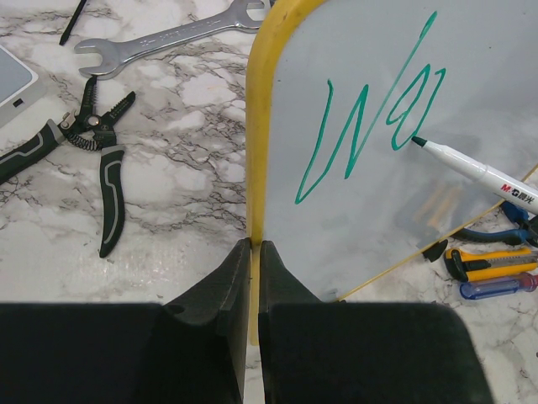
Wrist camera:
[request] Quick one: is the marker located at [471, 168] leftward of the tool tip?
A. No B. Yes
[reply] A
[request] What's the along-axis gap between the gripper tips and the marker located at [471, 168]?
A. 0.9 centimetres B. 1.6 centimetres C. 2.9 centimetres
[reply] C
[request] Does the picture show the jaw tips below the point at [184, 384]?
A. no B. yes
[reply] A
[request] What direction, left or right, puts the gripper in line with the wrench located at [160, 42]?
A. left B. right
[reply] A
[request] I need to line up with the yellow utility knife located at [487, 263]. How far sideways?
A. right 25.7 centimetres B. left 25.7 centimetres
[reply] A
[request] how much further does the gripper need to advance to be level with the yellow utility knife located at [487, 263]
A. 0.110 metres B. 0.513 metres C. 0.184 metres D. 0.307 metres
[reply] A
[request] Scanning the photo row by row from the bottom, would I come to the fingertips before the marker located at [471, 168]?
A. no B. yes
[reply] B
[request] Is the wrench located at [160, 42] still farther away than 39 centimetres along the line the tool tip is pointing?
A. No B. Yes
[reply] A
